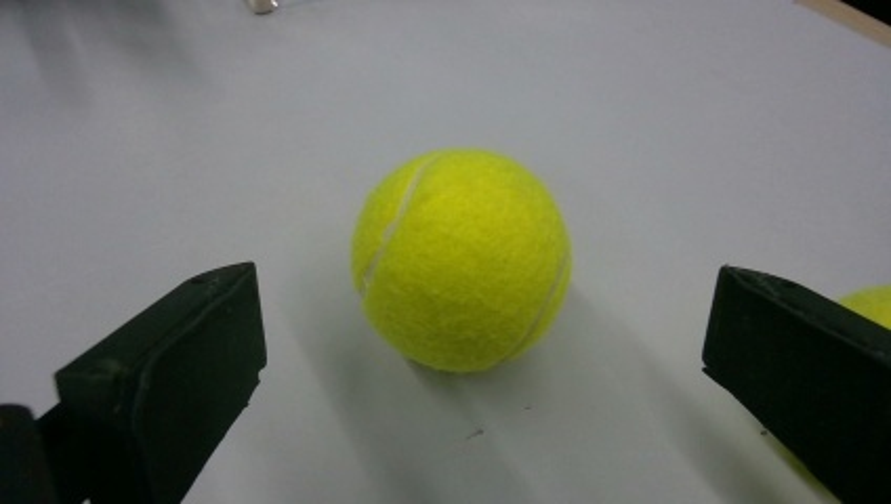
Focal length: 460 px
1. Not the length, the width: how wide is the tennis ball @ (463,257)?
0.060 meters
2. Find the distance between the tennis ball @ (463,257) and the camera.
0.110 meters
